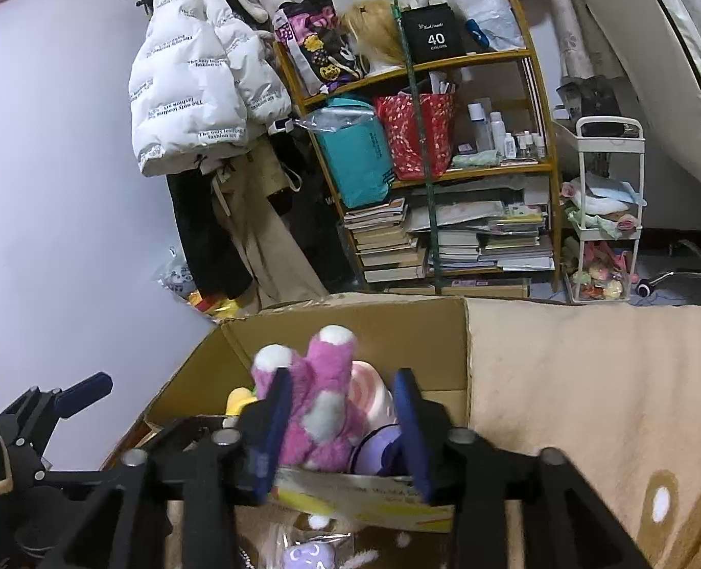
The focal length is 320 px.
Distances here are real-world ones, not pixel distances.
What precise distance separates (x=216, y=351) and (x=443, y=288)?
86.5 centimetres

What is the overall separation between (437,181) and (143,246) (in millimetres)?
999

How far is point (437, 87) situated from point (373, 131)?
0.722 feet

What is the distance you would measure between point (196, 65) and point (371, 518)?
873 mm

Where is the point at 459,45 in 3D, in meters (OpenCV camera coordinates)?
(0.286, -0.625, 0.608)

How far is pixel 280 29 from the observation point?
0.670 meters

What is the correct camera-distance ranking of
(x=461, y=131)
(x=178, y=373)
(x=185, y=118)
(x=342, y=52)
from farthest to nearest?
(x=461, y=131) > (x=342, y=52) > (x=185, y=118) > (x=178, y=373)

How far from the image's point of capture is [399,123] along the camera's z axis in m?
0.775

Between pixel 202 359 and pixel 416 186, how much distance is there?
80.3 cm

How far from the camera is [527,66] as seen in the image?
646 millimetres

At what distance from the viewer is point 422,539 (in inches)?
6.70

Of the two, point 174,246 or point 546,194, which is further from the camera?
point 174,246

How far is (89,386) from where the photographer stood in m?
0.161

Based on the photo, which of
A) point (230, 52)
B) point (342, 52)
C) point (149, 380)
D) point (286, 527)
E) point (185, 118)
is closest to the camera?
point (286, 527)

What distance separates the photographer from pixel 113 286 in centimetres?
85.3

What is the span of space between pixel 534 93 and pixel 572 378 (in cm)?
85.1

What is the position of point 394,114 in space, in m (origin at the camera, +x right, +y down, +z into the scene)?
(0.122, -0.465, 0.768)

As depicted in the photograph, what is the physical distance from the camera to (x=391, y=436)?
18.9 centimetres

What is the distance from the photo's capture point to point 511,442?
0.214 metres

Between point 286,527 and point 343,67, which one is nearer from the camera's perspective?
point 286,527

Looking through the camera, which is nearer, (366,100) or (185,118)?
(185,118)

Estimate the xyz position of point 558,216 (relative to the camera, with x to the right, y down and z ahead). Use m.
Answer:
(0.613, -0.204, 0.767)

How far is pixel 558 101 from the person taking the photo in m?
0.754
